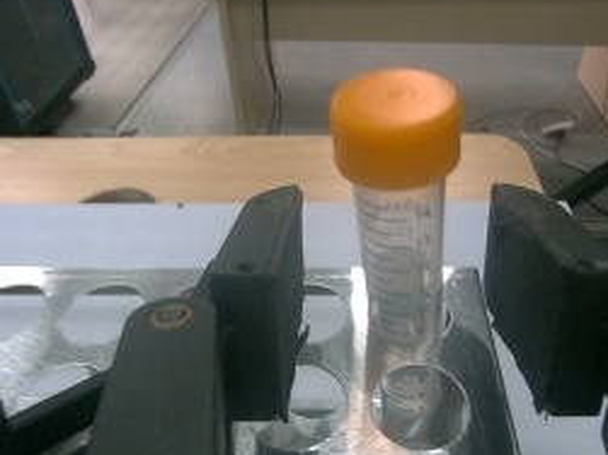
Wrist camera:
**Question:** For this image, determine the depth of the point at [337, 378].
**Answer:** Approx. 0.108 meters.

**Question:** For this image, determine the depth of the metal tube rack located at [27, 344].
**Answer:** Approx. 0.119 meters.

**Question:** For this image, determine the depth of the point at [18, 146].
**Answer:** Approx. 0.379 meters.

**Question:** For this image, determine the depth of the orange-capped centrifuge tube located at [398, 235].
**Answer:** Approx. 0.092 meters.

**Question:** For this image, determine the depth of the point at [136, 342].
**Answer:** Approx. 0.067 meters.

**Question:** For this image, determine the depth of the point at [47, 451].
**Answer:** Approx. 0.067 meters.

